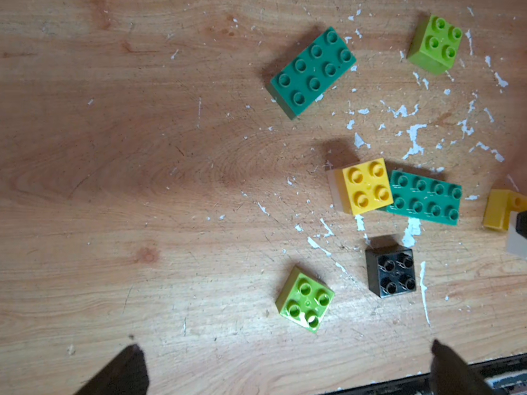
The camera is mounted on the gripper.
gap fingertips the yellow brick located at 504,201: 26.4 centimeters
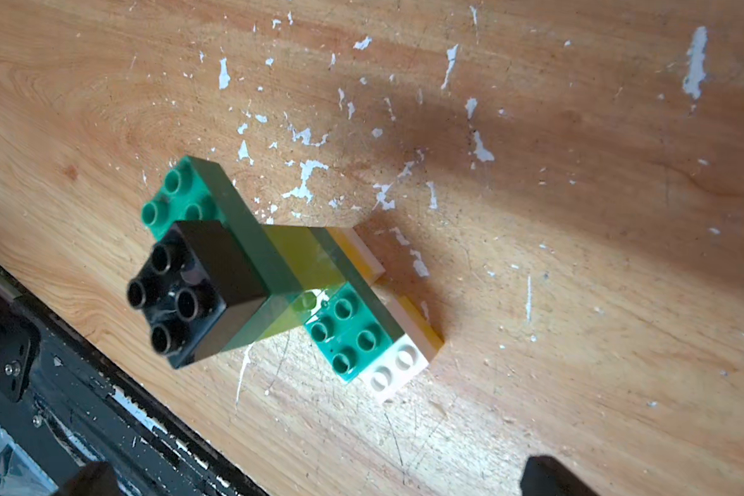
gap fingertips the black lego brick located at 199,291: 5.7 centimeters
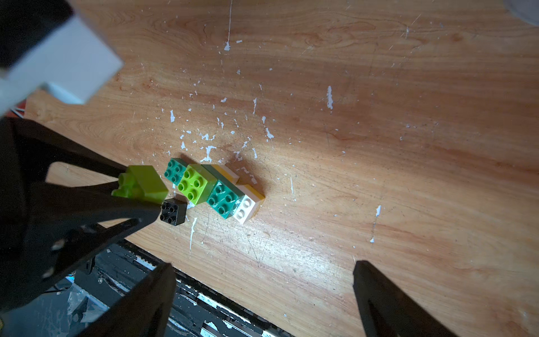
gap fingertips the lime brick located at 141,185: 10.7 centimeters
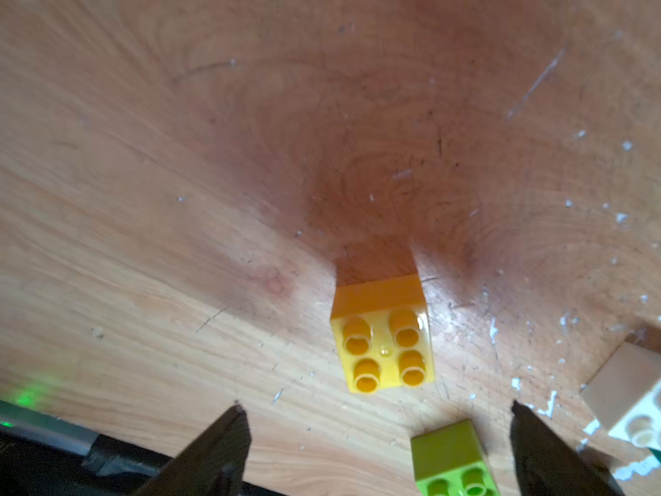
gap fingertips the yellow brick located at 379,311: 3.4 centimeters
